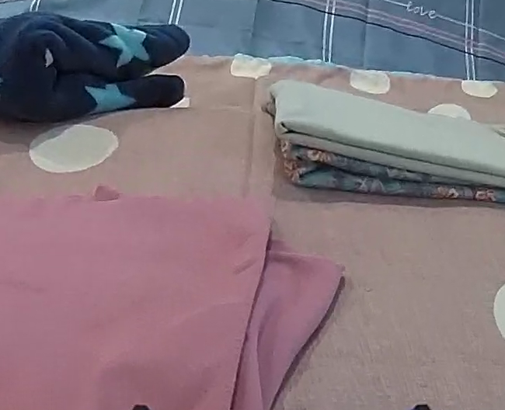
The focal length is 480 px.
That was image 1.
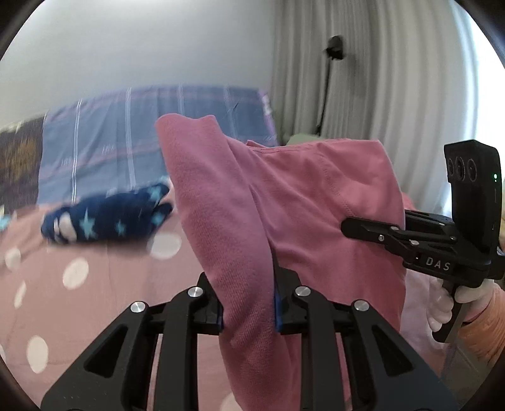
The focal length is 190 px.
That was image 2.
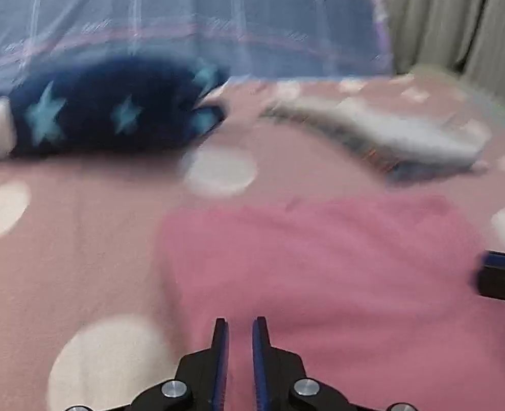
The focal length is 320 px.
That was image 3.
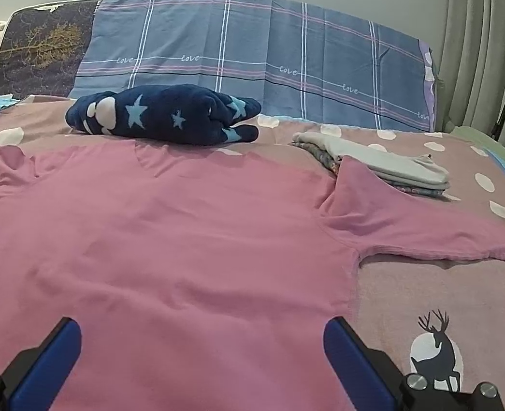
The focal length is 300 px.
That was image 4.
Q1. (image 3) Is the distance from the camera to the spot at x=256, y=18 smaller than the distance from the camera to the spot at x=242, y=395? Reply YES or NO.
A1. NO.

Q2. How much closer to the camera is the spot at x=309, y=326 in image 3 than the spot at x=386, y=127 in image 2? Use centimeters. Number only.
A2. 75.5

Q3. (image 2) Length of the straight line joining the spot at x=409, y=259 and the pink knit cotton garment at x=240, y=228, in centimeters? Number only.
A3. 11.2

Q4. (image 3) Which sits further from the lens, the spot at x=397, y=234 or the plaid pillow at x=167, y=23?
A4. plaid pillow at x=167, y=23

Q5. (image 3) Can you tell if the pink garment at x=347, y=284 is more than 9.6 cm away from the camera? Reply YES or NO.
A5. YES.

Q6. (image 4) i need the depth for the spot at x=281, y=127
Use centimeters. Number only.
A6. 85.4

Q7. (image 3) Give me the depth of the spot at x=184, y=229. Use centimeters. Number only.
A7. 19.3

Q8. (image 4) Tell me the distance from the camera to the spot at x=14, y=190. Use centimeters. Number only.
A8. 29.1

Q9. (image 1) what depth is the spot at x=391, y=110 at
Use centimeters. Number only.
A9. 34.8

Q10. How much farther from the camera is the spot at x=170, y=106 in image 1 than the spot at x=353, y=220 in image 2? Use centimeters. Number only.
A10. 32.5

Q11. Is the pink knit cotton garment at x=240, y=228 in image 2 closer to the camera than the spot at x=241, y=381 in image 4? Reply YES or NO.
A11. YES.

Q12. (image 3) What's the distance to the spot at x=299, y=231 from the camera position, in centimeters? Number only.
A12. 20.3

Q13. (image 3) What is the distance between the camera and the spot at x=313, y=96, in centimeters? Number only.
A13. 72.5

